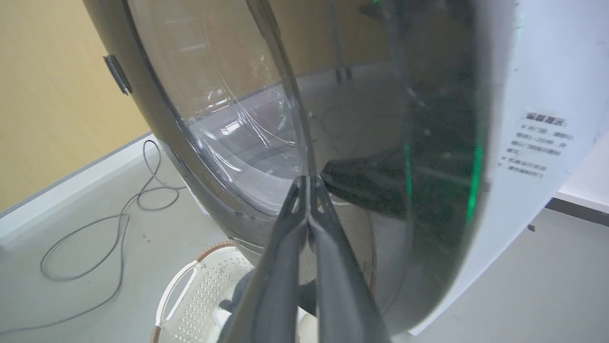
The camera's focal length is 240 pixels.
<question>Which is the closer of the two, pixel (77,42) or pixel (52,296)?</question>
<answer>pixel (52,296)</answer>
<question>Pixel (199,220) to pixel (532,52), how far?</question>
<answer>801 mm</answer>
<question>depth from camera for pixel (532,52)</question>
<answer>131 mm</answer>
<question>Using depth, how far is pixel (77,42) from pixel (85,120)?</question>
<answer>267 mm</answer>
<question>Please identify which of pixel (85,120) and pixel (97,319) is nearest the camera.</question>
<answer>pixel (97,319)</answer>
<question>Estimate depth: pixel (113,226).</question>
<answer>752 mm</answer>
